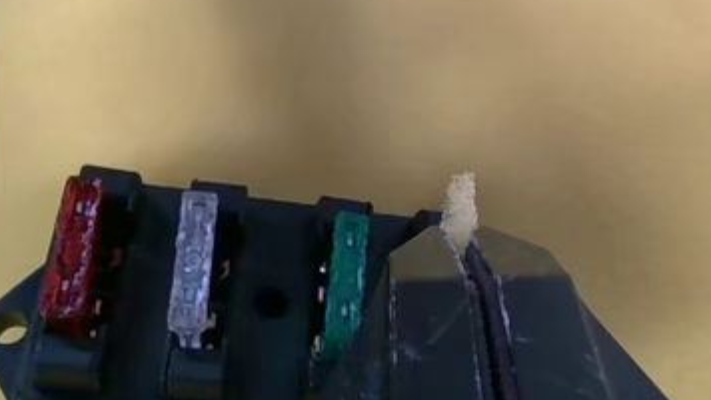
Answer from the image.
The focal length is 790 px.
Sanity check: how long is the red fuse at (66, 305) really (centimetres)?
around 2.2 cm

